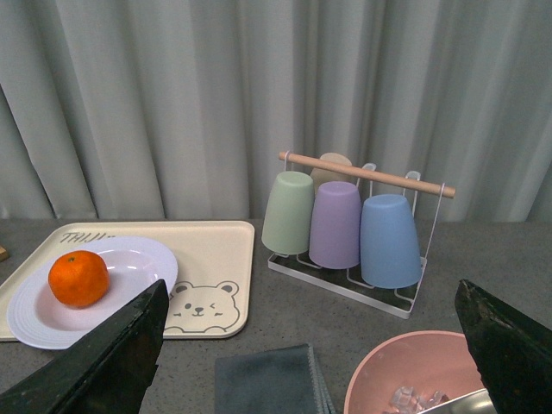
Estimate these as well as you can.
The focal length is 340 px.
In the pointing direction, the distance still to close between the jaws and the pink bowl at (414,371) is 14cm.
In the gripper's frame, the pink bowl at (414,371) sits relative to its pointing line, up or down, at 24cm down.
The side-to-side move that centers the gripper on the pink bowl at (414,371) is 13cm to the right.
